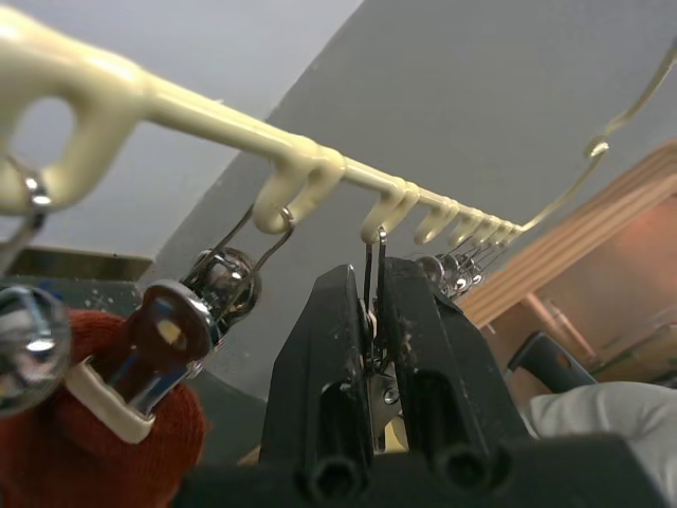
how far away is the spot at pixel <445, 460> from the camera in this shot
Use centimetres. Approximately 5.1 centimetres.
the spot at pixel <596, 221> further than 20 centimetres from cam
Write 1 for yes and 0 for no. 1
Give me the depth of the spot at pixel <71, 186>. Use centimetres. Its depth is about 6.8 centimetres.
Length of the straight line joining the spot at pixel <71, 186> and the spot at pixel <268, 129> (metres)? approx 0.035 metres
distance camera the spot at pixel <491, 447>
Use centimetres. About 5.3 centimetres.
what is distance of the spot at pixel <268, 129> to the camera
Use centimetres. The spot at pixel <268, 129> sits about 8.0 centimetres away.
